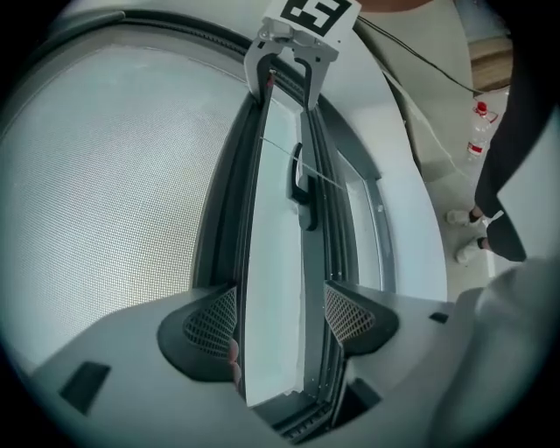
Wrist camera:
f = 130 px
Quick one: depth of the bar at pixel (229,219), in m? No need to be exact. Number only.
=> 0.11
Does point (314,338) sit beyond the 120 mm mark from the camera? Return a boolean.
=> true
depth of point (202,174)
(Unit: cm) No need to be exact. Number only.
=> 17
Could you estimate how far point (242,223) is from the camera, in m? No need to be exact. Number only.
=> 0.11
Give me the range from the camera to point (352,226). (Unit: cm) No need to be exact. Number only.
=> 25
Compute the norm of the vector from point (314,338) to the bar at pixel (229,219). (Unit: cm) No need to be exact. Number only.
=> 22
